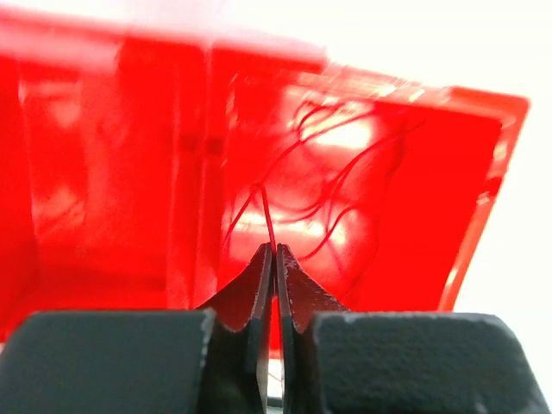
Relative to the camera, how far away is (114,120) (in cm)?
18.9

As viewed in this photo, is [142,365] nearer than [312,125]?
Yes

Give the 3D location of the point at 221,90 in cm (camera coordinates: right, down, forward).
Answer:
(-3.1, -6.7, 18.5)

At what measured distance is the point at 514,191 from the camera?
0.220m

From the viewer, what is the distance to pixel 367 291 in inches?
9.04

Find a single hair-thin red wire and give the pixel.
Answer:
[267, 217]

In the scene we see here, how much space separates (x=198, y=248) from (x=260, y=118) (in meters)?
0.091

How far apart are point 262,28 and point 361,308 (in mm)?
185

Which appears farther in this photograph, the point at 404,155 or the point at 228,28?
the point at 404,155

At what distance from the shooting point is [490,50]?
18.8cm

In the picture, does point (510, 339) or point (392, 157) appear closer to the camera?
point (510, 339)

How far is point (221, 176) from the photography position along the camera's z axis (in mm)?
202

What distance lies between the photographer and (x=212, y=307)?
0.080 m

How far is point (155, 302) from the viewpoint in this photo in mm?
227

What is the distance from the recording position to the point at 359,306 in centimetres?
23.5

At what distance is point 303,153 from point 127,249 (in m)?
0.127

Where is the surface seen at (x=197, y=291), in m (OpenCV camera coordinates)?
(-0.054, 0.053, 0.227)

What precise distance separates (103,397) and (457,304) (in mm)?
271
